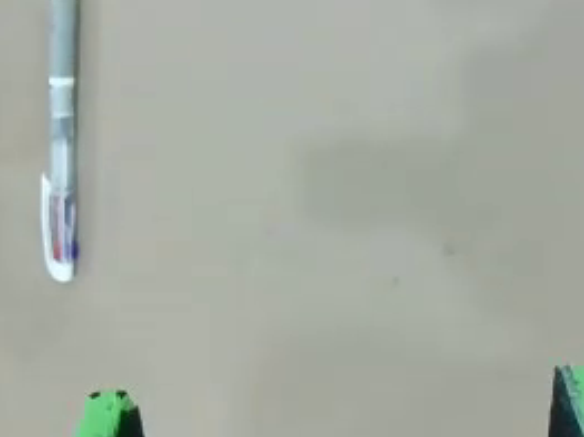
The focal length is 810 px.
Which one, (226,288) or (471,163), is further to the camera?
(226,288)

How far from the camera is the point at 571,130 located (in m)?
0.300

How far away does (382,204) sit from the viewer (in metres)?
0.326

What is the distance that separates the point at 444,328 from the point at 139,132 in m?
0.154

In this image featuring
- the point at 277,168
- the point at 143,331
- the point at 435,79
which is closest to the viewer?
the point at 435,79

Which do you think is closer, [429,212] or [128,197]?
[429,212]

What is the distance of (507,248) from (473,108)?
5.8 cm

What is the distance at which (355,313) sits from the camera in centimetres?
34.1

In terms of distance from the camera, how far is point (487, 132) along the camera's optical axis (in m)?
0.309

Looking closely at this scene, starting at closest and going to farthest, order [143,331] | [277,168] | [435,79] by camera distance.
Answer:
[435,79], [277,168], [143,331]

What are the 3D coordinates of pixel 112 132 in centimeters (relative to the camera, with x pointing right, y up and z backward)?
(-7.9, 3.7, -34.6)

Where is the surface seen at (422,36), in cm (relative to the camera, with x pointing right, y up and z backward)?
(5.0, 7.1, -30.6)

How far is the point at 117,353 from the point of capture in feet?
1.228

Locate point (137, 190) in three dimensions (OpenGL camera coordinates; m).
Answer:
(-0.068, 0.012, -0.350)

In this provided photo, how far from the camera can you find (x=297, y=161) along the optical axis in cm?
33.0

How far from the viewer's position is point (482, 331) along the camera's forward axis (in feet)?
1.080

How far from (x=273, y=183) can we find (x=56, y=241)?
0.346 ft

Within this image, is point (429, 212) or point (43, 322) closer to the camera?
point (429, 212)

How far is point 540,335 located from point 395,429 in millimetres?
78

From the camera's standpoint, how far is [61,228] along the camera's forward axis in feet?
1.170

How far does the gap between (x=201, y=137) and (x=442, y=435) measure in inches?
6.59

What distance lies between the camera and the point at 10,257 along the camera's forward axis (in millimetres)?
376

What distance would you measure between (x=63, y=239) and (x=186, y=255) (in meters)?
0.058
